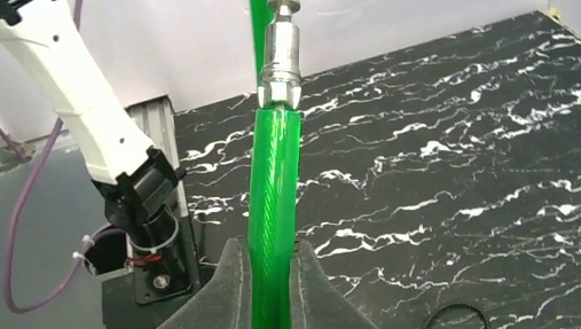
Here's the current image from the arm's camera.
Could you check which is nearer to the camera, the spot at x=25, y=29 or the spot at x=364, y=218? Should be the spot at x=25, y=29.
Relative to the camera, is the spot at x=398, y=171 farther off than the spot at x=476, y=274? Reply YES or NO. YES
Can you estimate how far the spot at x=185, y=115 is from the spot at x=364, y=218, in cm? They're about 38.4 cm apart.
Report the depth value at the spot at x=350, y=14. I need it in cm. Close to 87.5 cm.
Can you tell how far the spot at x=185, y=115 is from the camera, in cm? Looks like 85.6 cm.
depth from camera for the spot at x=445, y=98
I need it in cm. Maybe 79.0 cm.
